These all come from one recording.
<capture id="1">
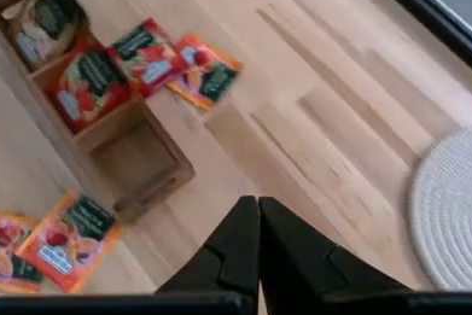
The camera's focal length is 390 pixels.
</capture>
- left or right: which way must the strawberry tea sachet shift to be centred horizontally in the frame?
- Right.
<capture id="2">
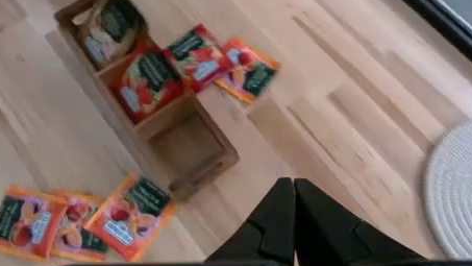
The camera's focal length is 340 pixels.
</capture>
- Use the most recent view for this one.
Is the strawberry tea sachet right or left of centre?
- Left.
